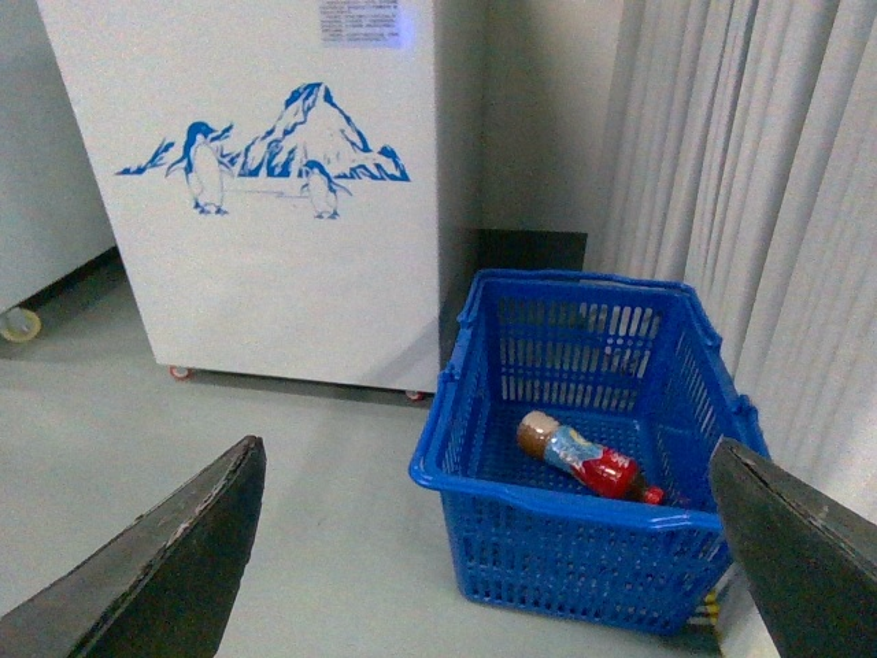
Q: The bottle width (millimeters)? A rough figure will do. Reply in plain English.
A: To fit around the bottle, the fingers should spread 55 millimetres.
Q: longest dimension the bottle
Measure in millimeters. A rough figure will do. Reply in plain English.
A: The actual length of the bottle is close to 210 millimetres.
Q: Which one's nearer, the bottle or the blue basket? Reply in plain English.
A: In this photo, of the bottle and the blue basket, the one closer to the camera is the bottle.
